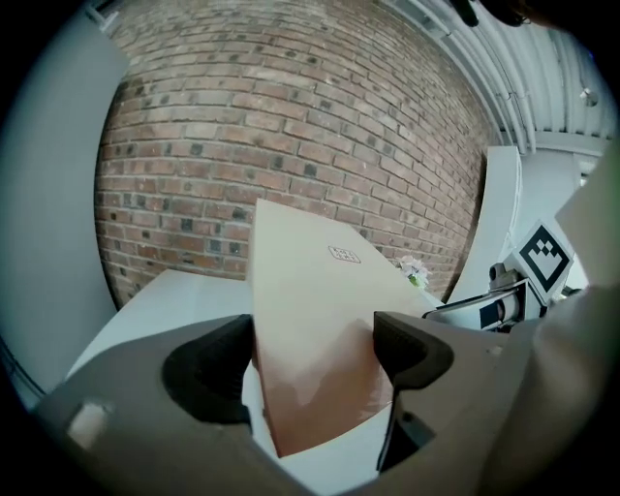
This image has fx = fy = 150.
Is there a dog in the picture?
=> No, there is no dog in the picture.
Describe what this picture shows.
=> A wide-angle view shows a gripper with dark fingertips around a plain cream-coloured object, with a white surface, a brick wall, a small flower and a black-and-white square marker also in view.
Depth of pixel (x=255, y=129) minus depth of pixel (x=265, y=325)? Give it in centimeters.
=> 27.4 centimetres.
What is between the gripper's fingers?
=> A flat-sided, plain cream or beige object with a small printed mark on it is between the gripper's fingers.
